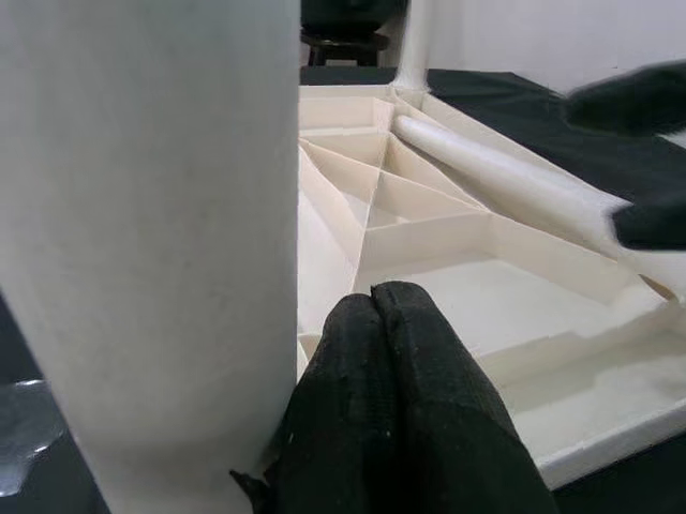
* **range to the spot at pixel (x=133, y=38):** 4.9 centimeters
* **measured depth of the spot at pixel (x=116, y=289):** 5.4 centimeters
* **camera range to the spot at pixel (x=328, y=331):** 7.6 centimeters
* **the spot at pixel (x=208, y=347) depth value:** 5.7 centimeters
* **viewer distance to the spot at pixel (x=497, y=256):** 32.4 centimeters
